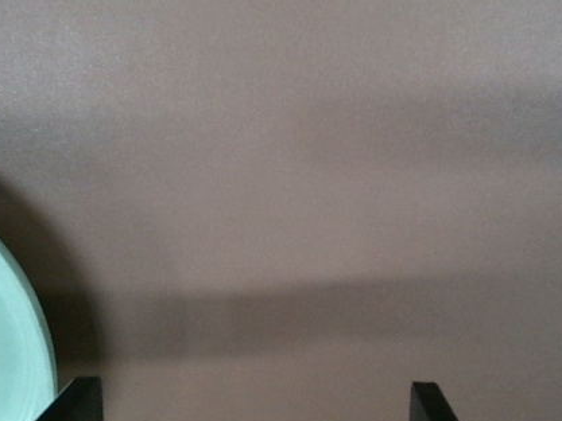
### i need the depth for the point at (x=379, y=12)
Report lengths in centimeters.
21 centimeters

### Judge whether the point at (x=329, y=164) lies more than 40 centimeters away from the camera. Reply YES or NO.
NO

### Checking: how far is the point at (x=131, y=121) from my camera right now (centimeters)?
22 centimeters

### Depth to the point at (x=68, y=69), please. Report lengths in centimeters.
22 centimeters

